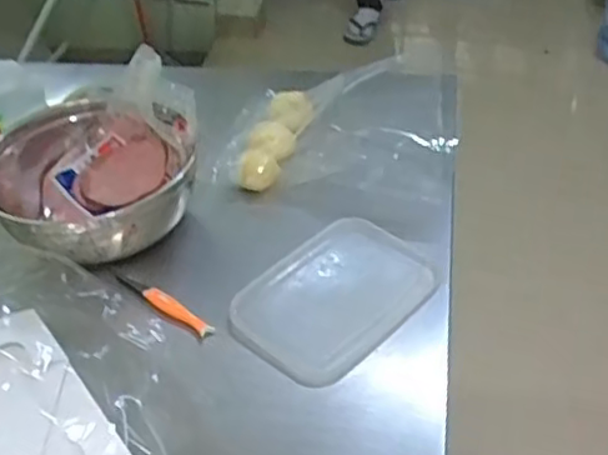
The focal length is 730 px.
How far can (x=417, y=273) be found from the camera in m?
0.765

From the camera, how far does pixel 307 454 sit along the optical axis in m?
0.602

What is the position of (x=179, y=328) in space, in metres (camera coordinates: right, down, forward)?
(-0.121, 0.098, 0.714)

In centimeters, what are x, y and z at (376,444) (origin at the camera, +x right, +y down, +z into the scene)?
(6.1, 18.1, 61.2)

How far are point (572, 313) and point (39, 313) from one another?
1.621 metres

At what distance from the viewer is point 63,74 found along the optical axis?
1222 mm

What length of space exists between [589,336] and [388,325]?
146.5 cm

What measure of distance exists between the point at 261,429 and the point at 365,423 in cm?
8.9

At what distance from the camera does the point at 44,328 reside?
705mm

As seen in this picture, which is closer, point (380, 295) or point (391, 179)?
point (380, 295)

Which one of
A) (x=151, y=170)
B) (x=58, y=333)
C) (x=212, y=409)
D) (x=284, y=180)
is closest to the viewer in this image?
(x=212, y=409)

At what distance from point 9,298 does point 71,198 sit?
6.56 inches

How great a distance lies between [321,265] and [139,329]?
19.9 centimetres

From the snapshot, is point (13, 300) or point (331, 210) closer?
point (13, 300)

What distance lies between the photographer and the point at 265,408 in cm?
63.6

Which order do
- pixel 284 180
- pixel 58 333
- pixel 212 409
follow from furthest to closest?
pixel 284 180, pixel 58 333, pixel 212 409

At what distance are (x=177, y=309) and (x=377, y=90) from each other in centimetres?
37.2

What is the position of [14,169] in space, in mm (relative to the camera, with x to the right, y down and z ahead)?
(-315, -63, 801)

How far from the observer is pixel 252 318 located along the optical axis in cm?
71.6

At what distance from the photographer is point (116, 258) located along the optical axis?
0.787 meters

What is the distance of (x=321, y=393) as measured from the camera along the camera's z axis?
658 mm

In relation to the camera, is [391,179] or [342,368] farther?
[391,179]

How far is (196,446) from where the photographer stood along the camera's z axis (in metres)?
0.597
